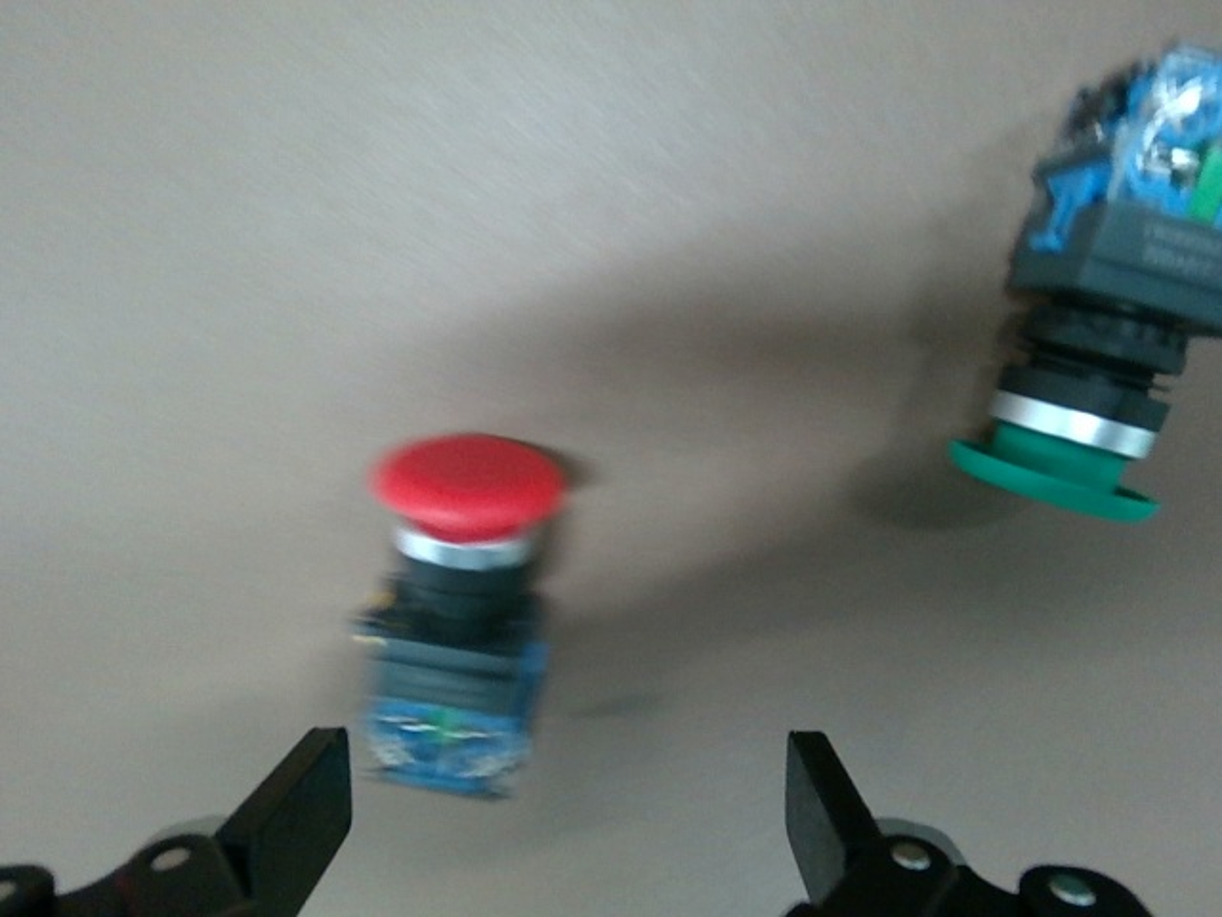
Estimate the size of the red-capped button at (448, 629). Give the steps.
Real size ≈ 8.4 cm
Endpoints: (426, 787), (477, 435)
Size in pixels = √((477 - 426)² + (787 - 435)²) = 356 px
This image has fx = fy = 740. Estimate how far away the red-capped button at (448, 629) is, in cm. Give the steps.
Distance = focal length × real size / size in pixels = 740 × 8.4 / 356 = 17.5 cm
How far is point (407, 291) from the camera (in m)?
0.164
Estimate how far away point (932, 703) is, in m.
0.189
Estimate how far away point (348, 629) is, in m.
0.193
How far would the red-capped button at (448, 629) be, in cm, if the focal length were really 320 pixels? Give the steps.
Distance = focal length × real size / size in pixels = 320 × 8.4 / 356 = 7.6 cm
